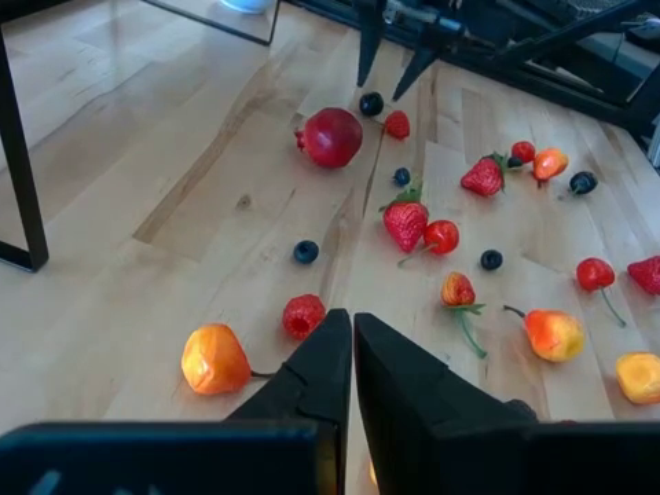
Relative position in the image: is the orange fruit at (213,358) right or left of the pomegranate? left
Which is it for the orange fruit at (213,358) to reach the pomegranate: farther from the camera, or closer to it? farther
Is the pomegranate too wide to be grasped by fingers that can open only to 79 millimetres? no
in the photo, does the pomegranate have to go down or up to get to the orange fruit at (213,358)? down
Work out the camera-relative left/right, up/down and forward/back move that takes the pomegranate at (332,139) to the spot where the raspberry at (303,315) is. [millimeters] left 21 millimetres, then down 127 millimetres, then back 109 millimetres
